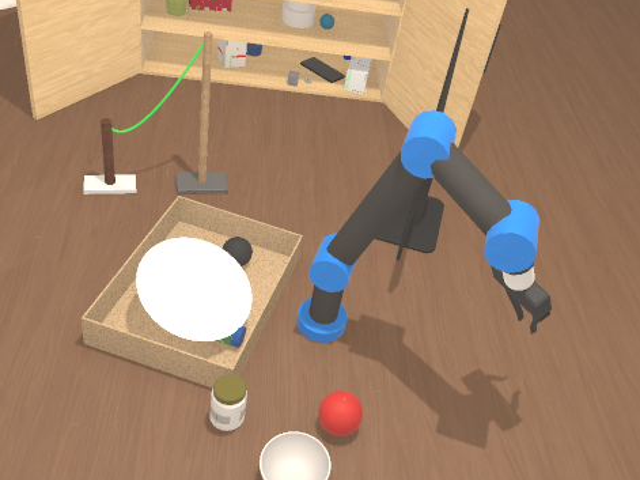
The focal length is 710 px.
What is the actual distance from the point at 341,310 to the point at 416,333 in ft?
0.57

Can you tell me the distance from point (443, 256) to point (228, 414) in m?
0.71

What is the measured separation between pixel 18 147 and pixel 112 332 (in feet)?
2.31

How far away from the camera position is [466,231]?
1798 mm

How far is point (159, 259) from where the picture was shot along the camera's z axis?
141.4 centimetres

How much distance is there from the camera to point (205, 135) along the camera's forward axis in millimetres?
1672

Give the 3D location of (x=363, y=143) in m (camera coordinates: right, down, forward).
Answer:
(0.125, -0.277, 2.025)

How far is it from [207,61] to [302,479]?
0.88 meters

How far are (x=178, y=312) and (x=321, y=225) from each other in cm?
48.6

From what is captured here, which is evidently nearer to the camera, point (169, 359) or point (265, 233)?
point (169, 359)

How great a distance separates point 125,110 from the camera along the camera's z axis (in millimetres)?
1970

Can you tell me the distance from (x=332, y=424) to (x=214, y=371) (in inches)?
9.39

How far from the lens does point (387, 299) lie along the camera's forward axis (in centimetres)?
158.2

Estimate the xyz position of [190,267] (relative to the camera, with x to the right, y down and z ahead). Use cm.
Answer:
(-26.0, 5.5, 144.6)

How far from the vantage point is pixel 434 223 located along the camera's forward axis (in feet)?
5.87

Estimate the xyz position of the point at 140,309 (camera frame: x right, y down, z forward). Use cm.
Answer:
(-36.4, 14.1, 146.1)

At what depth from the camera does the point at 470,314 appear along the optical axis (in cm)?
158.4

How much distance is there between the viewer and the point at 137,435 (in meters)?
1.26

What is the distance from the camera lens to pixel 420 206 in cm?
172.9
